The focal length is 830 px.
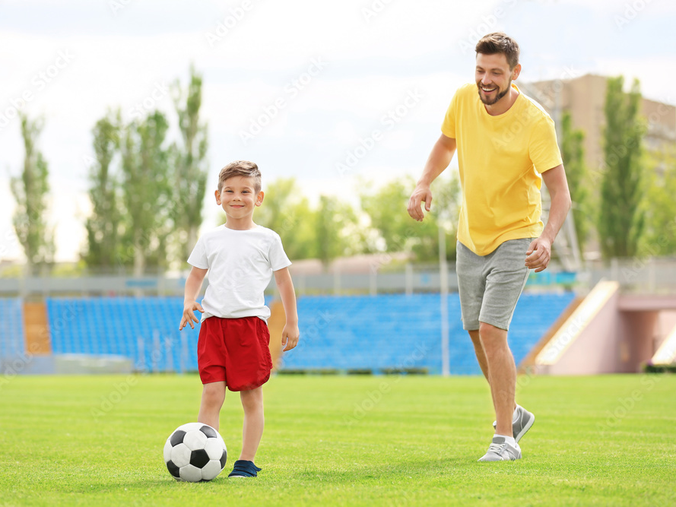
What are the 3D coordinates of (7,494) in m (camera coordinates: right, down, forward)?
(-1.44, 1.05, 3.59)

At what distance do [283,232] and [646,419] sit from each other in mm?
58807

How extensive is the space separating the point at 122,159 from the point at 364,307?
15462 millimetres

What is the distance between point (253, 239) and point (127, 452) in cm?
195

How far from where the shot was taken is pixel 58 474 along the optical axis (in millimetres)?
4332

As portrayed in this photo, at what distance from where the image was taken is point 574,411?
940cm

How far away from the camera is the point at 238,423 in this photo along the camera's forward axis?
26.1 feet

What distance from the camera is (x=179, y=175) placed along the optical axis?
130ft

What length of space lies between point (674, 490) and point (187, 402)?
9.67 meters

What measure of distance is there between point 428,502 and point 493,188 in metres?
2.24

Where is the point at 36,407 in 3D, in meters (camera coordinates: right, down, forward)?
(-4.09, 2.09, 11.23)

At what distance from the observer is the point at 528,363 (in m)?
27.6

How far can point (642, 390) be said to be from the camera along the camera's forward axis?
49.0ft

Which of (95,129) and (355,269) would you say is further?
(355,269)

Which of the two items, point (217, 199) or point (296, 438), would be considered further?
point (296, 438)

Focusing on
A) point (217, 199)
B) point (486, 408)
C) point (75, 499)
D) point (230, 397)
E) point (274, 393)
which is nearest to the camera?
point (75, 499)

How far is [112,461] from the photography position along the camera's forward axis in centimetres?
499

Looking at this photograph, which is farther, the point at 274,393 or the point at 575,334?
the point at 575,334

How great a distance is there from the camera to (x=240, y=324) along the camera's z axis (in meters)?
4.30

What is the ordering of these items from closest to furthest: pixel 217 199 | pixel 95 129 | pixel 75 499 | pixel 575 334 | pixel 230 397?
pixel 75 499 < pixel 217 199 < pixel 230 397 < pixel 575 334 < pixel 95 129

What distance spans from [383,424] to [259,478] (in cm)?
390

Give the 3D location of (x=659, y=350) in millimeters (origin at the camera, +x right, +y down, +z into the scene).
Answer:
(10501, 3153, 27267)

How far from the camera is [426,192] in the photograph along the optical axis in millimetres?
5090
